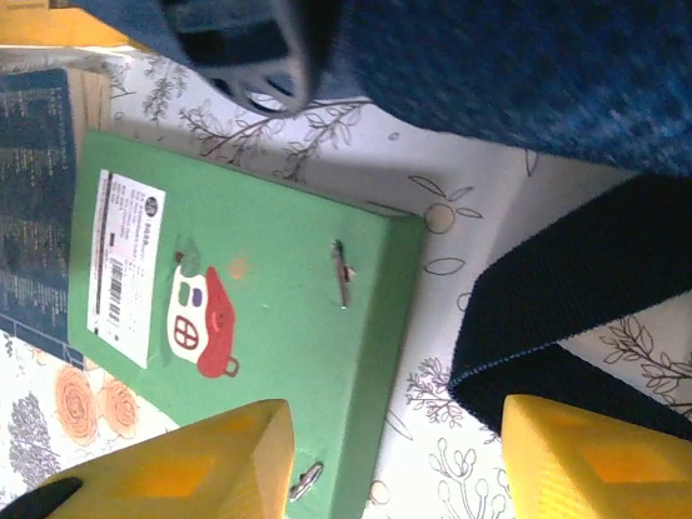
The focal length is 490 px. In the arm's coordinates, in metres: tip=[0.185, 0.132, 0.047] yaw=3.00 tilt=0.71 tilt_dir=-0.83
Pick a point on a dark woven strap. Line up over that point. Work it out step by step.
Dark woven strap: pixel (574, 298)
Spot straight below the gripper: (443, 391)
Offset right in the image ~ 0.027 m
Offset up in the image ~ 0.022 m
Image right, in the arm's axes = (cos(yaw), sin(yaw)) = (cos(3.00), sin(3.00)) = (-0.990, 0.141)
Image up, in the arm's axes = (-sin(yaw), cos(yaw)) = (-0.141, -0.990)
Move = offset right * image right + offset up * image up = 0.027 * (-0.990, 0.141) + 0.022 * (-0.141, -0.990) = (-0.030, -0.018) m
New position = tip + move = (0.185, 0.132) + (-0.030, -0.018) = (0.155, 0.114) m
Length of the move = sqrt((-0.030)**2 + (-0.018)**2) = 0.035 m
Lined up to begin with (within 0.02 m)? 0.035 >= 0.02, so no
